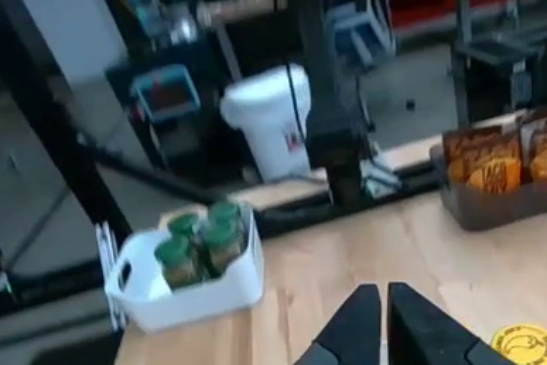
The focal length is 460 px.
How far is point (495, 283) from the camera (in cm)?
54.3
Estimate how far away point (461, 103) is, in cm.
251.8
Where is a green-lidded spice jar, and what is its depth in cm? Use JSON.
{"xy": [174, 253], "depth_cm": 57.2}
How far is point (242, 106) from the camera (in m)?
2.395
